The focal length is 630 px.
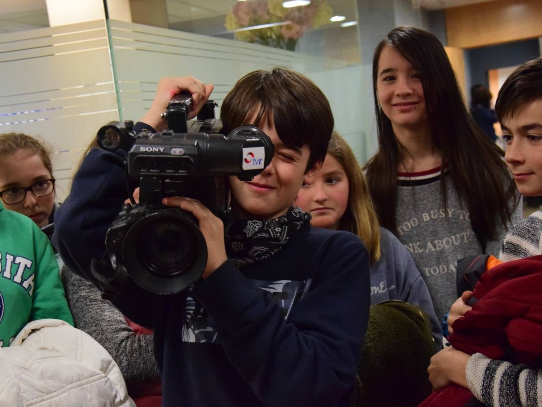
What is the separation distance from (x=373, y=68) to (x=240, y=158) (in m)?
1.24

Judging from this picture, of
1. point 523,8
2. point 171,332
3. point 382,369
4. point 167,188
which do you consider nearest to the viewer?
point 167,188

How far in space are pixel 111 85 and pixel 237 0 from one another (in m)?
0.76

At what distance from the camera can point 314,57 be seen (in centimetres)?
306

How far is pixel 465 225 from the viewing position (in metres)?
1.81

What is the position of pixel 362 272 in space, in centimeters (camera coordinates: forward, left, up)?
(105, -15, -11)

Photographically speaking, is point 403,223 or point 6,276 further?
point 403,223

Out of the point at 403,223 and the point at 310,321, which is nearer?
the point at 310,321

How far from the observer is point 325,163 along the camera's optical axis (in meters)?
1.76

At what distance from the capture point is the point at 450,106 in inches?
73.5

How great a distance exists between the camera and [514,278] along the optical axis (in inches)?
40.7

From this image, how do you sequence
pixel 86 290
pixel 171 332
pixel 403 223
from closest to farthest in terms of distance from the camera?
pixel 171 332, pixel 86 290, pixel 403 223

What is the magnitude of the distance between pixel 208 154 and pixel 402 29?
4.05 ft

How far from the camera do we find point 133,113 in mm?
2375

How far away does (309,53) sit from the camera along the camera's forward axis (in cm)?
303

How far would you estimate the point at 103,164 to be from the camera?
1056 mm

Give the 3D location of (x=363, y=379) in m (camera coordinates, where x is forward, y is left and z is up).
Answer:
(1.26, -0.19, -0.35)

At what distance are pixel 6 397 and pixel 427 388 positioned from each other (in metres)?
0.85

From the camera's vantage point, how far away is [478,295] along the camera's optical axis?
1145 mm

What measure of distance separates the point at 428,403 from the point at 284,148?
518mm

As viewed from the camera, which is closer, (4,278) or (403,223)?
(4,278)

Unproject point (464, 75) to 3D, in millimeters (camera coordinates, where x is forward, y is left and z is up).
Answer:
(5762, -1777, 1172)

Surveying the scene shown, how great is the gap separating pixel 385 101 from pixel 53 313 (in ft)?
3.66
